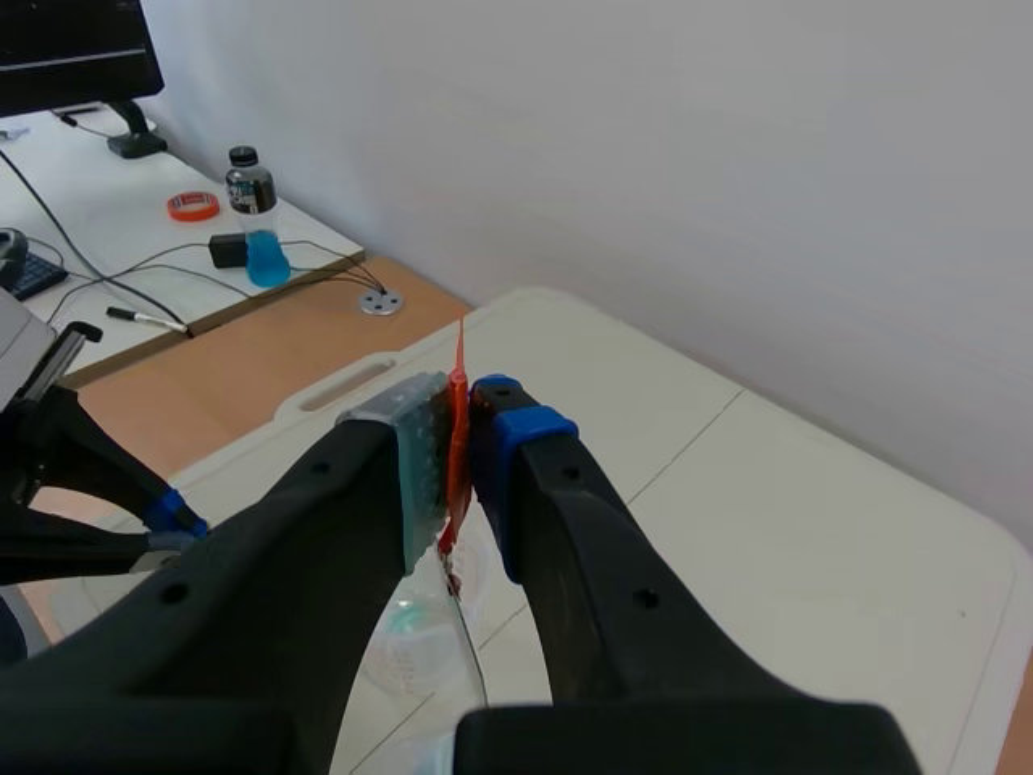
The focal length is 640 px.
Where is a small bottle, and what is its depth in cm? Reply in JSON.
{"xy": [246, 180], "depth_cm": 95.5}
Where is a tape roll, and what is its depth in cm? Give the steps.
Pixel: (192, 205)
Opposite edges: (167, 206), (220, 206)
Apparent size = 220 - 167 = 53 px
True size: about 10.6 cm
Distance from the camera = focal length * true size / apparent size = 640 * 10.6 / 53 = 128.0 cm
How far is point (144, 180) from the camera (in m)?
1.341
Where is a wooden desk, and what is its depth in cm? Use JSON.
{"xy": [242, 330], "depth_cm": 99.8}
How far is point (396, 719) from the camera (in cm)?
37.4
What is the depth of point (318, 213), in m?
1.278
